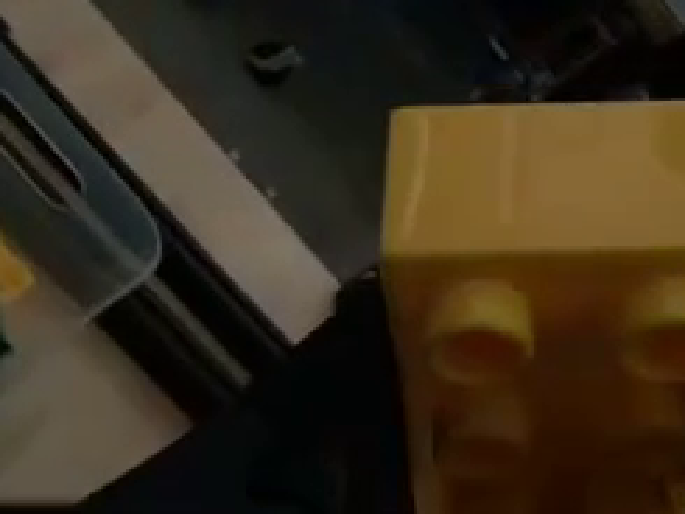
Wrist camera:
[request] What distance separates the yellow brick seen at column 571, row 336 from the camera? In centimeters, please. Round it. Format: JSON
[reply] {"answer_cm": 8}
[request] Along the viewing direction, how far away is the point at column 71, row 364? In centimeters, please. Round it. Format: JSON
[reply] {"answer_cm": 42}
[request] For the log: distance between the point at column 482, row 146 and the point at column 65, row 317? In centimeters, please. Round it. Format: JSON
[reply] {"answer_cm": 38}
